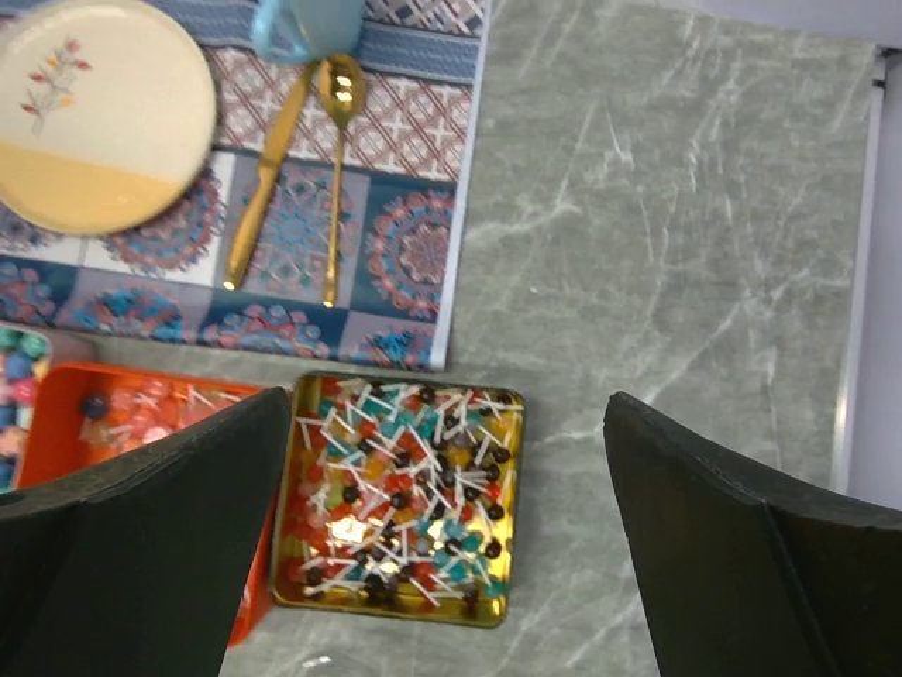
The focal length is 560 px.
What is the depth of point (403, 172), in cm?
47.0
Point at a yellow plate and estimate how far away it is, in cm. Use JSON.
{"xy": [107, 95], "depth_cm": 46.7}
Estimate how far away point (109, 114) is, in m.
0.466
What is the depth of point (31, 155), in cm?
46.3
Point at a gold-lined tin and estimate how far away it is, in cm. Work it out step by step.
Pixel: (330, 522)
Endpoints: (385, 615), (411, 379)
Span in the image = sqrt((411 - 385)**2 + (615 - 379)**2) = 237 px
Real span ~ 18.2 cm
Distance = focal length * real span / span in the image = 560 * 18.2 / 237 = 43.0 cm
